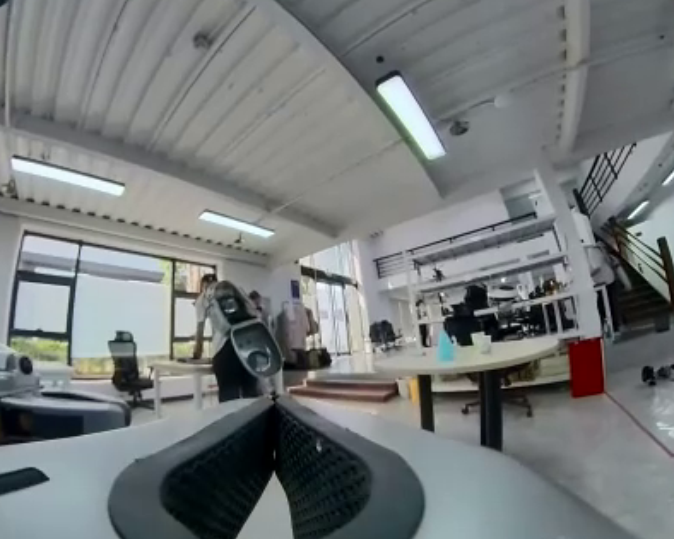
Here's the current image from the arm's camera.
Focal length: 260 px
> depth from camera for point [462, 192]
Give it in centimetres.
Its depth is about 379.5 cm.
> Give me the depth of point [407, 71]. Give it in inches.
Depth: 76.6 in.
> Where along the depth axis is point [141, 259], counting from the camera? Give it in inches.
It's about 147.0 in away.
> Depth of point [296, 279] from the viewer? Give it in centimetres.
The depth is 638.3 cm.
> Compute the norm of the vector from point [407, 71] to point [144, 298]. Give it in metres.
Roughly 4.864 m in a straight line.
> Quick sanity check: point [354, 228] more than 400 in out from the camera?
no
